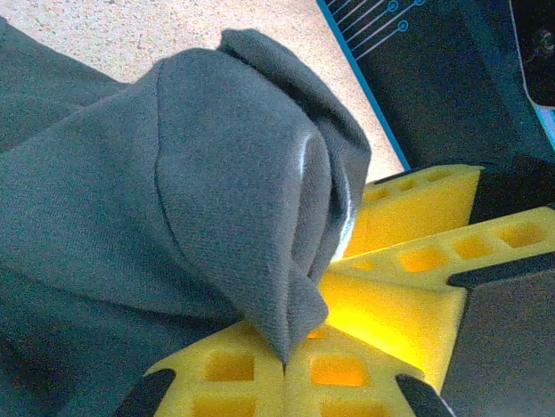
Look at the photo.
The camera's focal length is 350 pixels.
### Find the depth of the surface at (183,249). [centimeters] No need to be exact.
7 cm.

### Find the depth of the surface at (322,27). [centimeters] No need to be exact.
57 cm.

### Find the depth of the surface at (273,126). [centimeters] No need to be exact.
8 cm.

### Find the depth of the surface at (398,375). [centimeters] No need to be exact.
6 cm.

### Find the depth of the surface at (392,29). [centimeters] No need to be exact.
58 cm.

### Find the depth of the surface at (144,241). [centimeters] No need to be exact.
8 cm.

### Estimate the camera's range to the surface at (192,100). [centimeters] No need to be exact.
9 cm.

